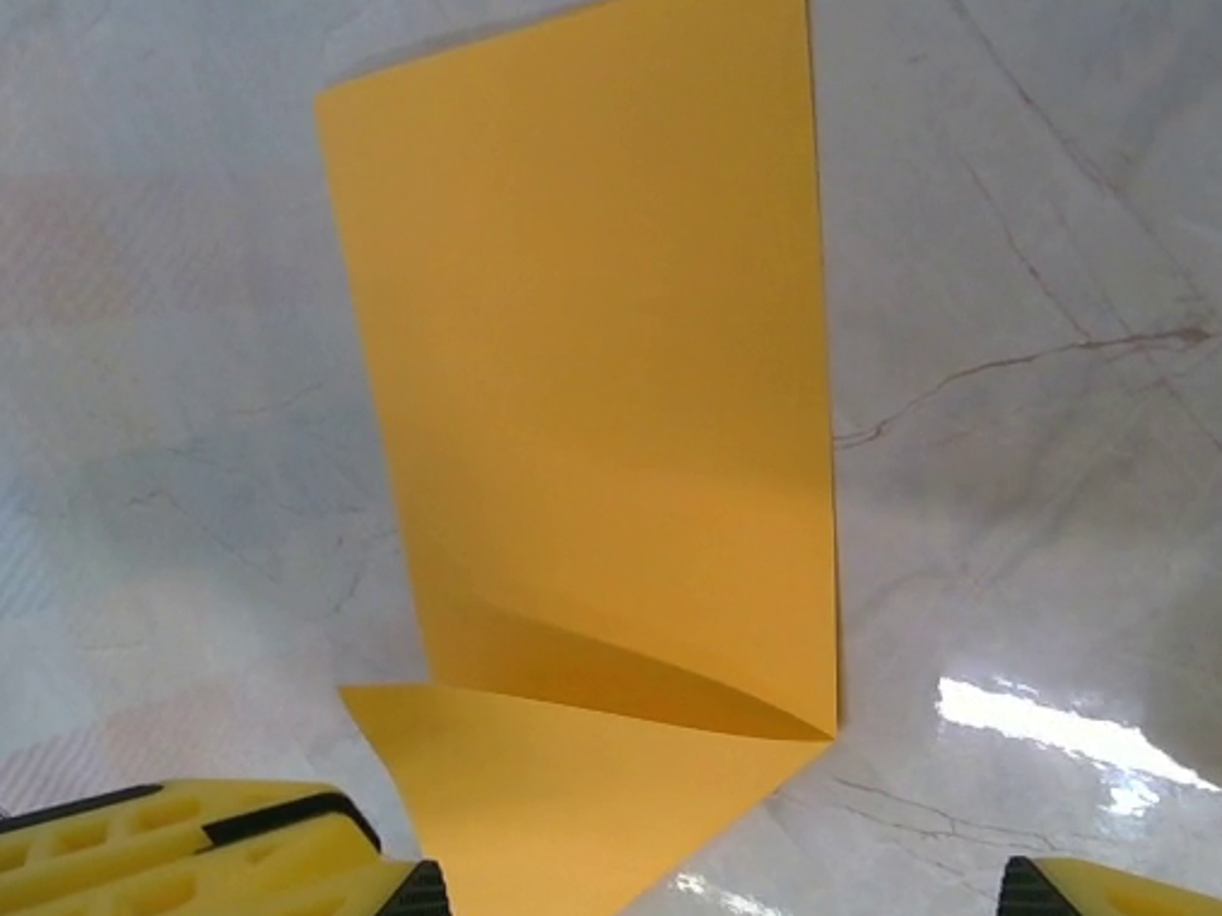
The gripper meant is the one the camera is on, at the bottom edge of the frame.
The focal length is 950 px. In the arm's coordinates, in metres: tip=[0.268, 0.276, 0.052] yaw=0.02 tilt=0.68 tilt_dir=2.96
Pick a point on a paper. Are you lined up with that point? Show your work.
Paper: pixel (577, 203)
Going straight down, the gripper lands at: (922, 734)
Gap right in the picture ≈ -0.056 m
Gap up in the picture ≈ 0.067 m
Picture right, in the arm's axes = (cos(yaw), sin(yaw)) = (cos(0.02), sin(0.02)) = (1.000, 0.020)
Picture up, in the arm's axes = (-sin(yaw), cos(yaw)) = (-0.020, 1.000)
Move = gap right × picture right + gap up × picture up = -0.056 × (1.000, 0.020) + 0.067 × (-0.020, 1.000) = (-0.057, 0.066) m
New position = tip + move = (0.268, 0.276) + (-0.057, 0.066) = (0.211, 0.342) m
Length of the move = √((-0.057)² + 0.066²) = 0.087 m
Lined up (within 0.02 m)? 0.087 ≥ 0.02, so no
